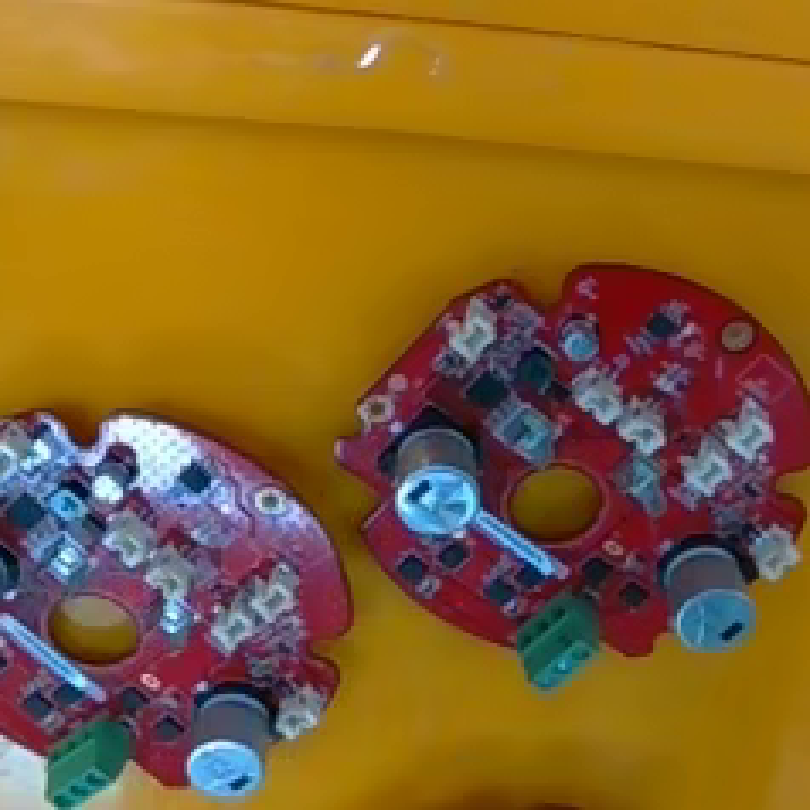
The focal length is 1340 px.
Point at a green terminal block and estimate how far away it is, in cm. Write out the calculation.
Location: (83, 764)
Edge pixels: (48, 787), (127, 735)
Span in pixels = √((127 - 48)² + (787 - 735)²) = 95 px
True span ≈ 1.9 cm
Distance from the camera = focal length × true span / span in pixels = 1340 × 1.9 / 95 = 26.8 cm
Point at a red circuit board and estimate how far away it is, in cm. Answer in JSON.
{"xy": [120, 515], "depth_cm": 25.7}
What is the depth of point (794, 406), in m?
0.259
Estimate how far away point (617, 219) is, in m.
0.255
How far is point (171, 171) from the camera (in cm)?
24.4
